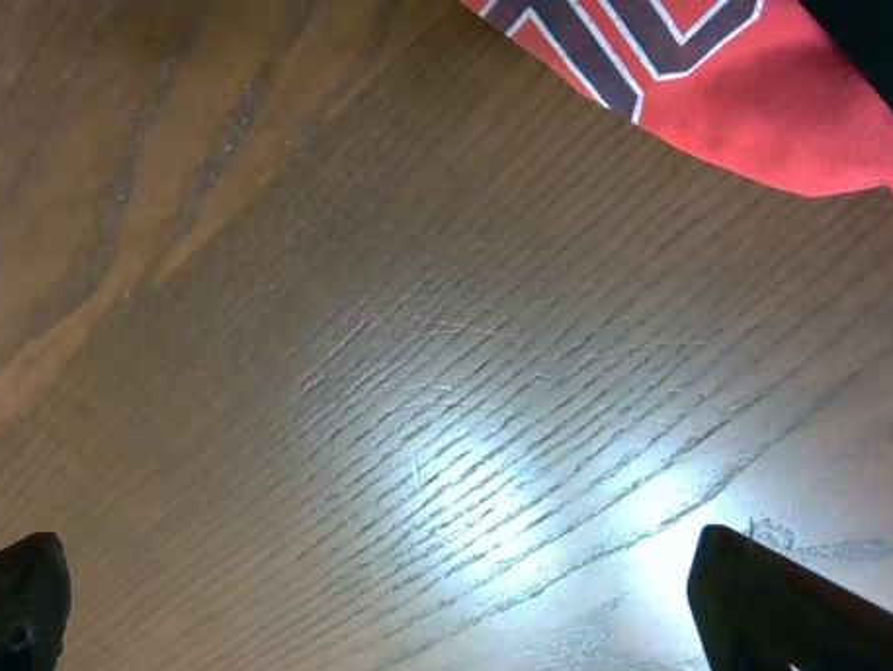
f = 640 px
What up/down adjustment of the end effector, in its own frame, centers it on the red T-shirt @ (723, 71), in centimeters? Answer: The TCP, moving up or down in the end effector's frame to center on the red T-shirt @ (723, 71), needs to go 6.9 centimeters up.
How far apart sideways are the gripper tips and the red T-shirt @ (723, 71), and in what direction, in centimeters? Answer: Roughly 8.6 centimeters right for the red T-shirt @ (723, 71).
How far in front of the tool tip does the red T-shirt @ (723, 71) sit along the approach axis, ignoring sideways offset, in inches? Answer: Approx. 3.8 inches.
